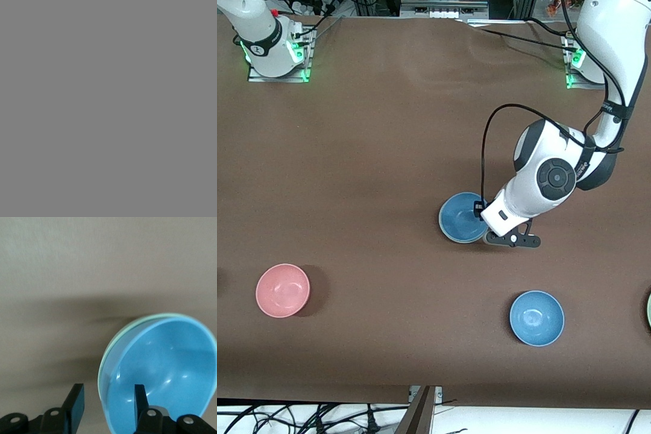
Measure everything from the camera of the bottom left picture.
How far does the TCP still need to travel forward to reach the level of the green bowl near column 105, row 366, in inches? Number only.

1.3

